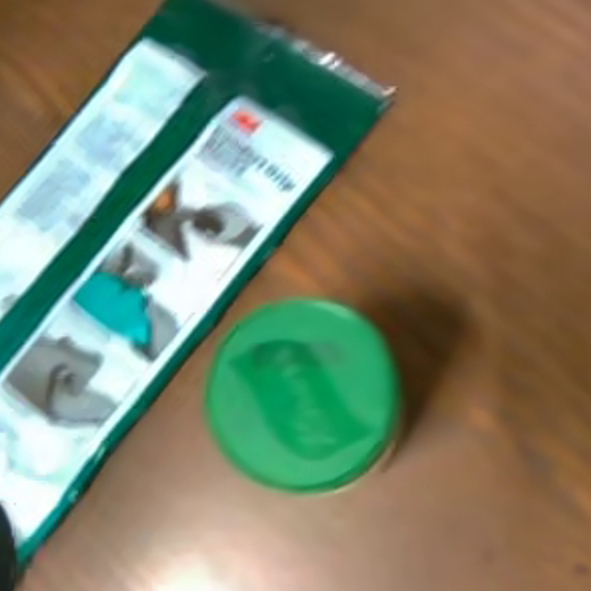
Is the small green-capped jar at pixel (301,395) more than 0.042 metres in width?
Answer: yep
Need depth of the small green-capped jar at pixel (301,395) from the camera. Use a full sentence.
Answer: The distance from the camera to the small green-capped jar at pixel (301,395) is 0.218 metres.
